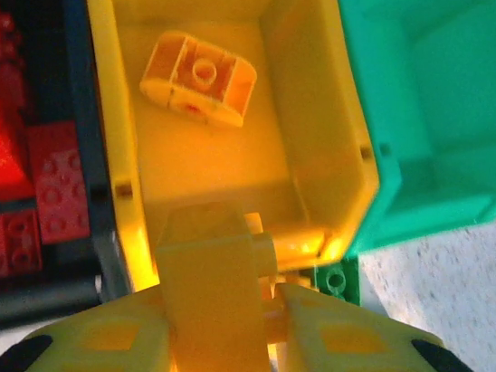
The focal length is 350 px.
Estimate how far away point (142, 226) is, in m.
0.143
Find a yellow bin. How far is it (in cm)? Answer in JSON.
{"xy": [296, 167], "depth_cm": 23.0}
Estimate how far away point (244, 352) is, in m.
0.073
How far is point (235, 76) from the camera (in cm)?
20.1
